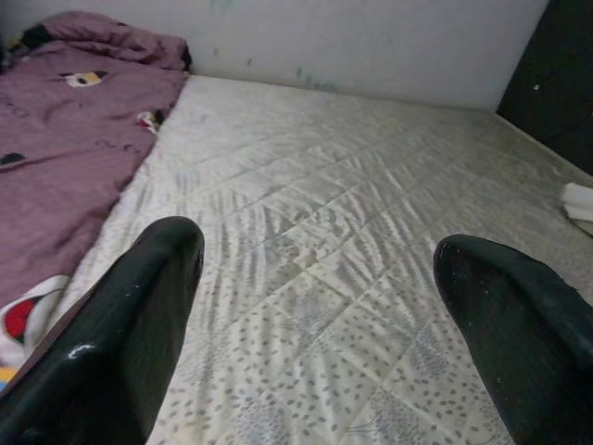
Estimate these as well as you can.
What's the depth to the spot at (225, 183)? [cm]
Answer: The spot at (225, 183) sits about 78.1 cm away.
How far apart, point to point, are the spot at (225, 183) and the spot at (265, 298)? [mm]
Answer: About 320 mm.
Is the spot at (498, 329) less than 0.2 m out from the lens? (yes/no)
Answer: Yes.
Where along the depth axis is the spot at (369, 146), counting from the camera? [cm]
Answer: Somewhere near 106.2 cm.
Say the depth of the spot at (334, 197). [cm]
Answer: The camera is 80.8 cm from the spot at (334, 197).
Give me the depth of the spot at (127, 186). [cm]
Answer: I'd say 71.2 cm.
